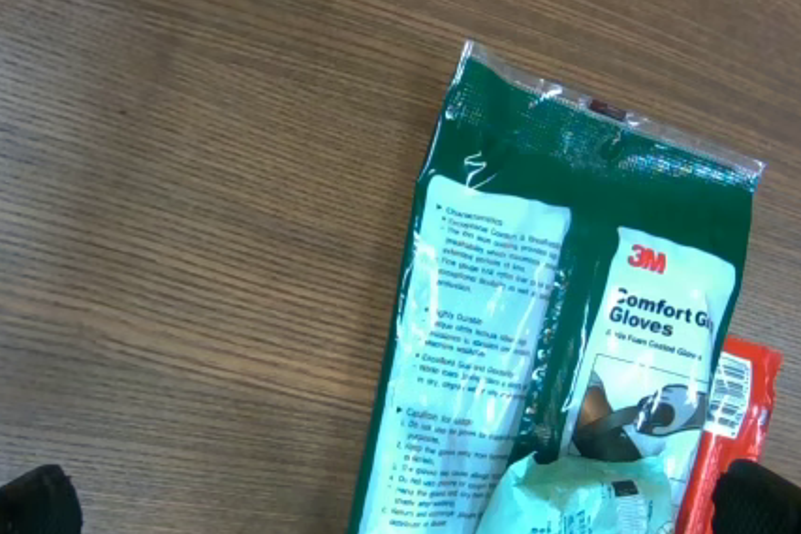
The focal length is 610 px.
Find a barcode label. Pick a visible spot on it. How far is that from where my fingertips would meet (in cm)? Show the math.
Where the fingertips would meet: pixel (395, 499), depth ≈ 9.5 cm
Barcode label: pixel (732, 373), depth ≈ 23.8 cm
Ahead = object depth - fingertip depth = 23.8 - 9.5 = 14.3 cm
Right of the fingertips ≈ 13.1 cm
Down from the fingertips ≈ 0.1 cm
Total distance = √(ahead² + right² + down²) = √(14.3² + 13.1² + 0.1²) = 19.4 cm
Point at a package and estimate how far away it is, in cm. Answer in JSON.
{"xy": [581, 207], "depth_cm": 21.3}
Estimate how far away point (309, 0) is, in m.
0.201
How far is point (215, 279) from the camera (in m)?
0.194
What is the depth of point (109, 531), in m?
0.188
